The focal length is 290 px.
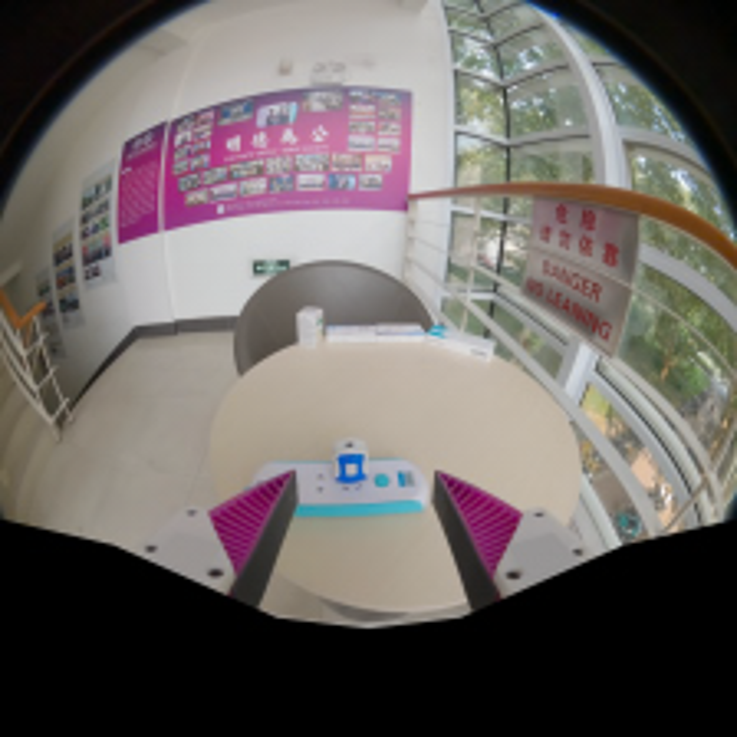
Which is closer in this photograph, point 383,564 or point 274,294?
point 383,564

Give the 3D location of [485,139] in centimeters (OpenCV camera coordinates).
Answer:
(106.2, -207.7, 181.7)

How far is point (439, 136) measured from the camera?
175.5cm

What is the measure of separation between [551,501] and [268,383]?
0.48 metres

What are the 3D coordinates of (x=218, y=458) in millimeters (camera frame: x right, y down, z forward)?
(-196, 119, 326)

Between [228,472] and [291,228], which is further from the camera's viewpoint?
[291,228]

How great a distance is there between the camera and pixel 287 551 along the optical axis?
23.2cm

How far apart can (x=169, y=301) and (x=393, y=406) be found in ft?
9.11

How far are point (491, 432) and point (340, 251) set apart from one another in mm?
2182

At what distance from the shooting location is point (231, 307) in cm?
241.8

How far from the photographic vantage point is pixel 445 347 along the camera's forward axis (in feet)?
2.07

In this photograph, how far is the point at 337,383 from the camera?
1.637ft

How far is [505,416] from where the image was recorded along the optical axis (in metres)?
0.43

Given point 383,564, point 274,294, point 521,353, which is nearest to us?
point 383,564

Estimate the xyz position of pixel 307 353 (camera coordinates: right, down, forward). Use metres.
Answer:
(-0.126, -0.028, 0.586)

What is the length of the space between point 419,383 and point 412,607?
0.37 m

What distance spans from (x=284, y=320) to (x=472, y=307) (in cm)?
78.6

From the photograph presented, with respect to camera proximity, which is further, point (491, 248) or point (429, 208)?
point (491, 248)

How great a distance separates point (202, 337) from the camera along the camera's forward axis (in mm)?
2401

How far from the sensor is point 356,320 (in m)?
1.22

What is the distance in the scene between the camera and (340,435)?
0.39 metres

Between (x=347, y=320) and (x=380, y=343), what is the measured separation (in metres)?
0.61

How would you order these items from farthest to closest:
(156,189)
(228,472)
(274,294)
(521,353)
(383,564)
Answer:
(156,189) → (274,294) → (521,353) → (228,472) → (383,564)
